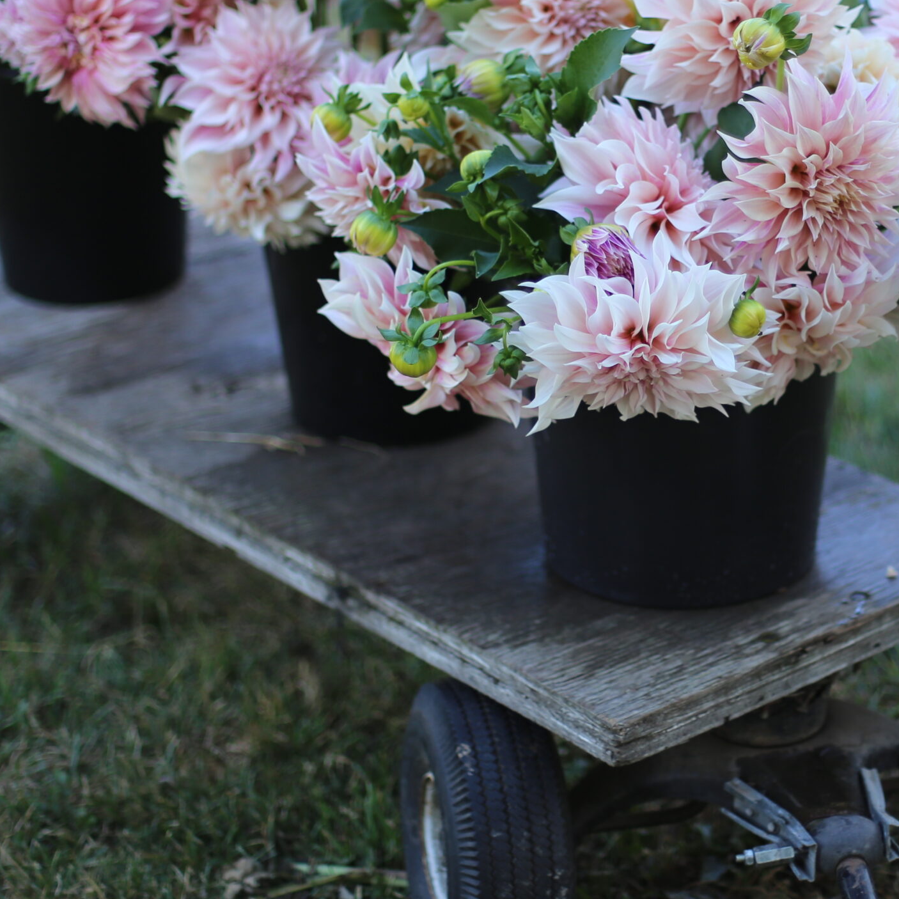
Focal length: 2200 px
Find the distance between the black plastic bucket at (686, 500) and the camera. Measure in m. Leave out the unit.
1.74
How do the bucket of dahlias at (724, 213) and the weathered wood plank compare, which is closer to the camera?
bucket of dahlias
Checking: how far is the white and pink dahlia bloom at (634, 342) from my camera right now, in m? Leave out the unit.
1.50
